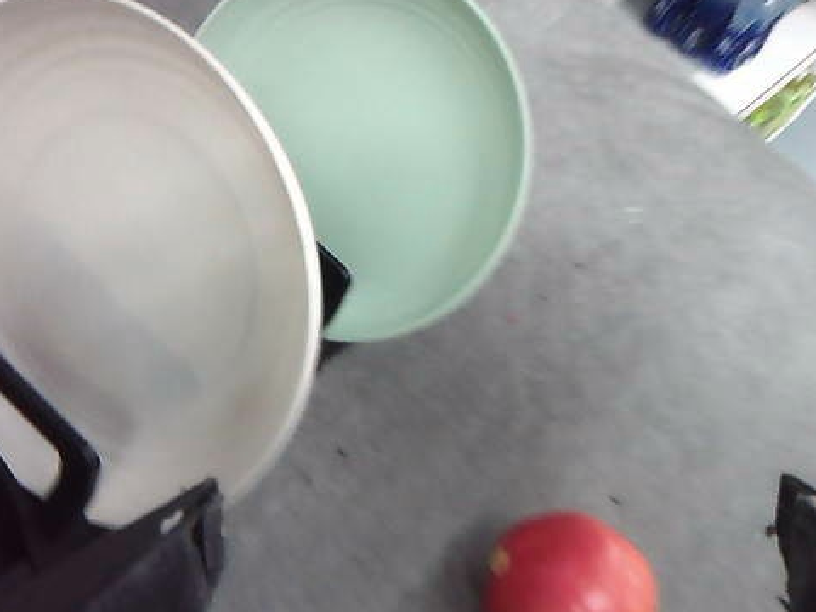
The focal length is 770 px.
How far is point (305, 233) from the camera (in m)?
0.284
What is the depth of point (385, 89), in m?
0.432
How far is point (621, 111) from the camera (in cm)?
76.4
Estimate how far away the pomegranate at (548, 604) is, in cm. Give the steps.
Actual size ≈ 8.3 cm
Edge pixels: (481, 604), (657, 604)
Apparent size = 657 - 481 = 176 px
Depth = focal length × actual size / apparent size = 770 × 8.3 / 176 = 36.3 cm
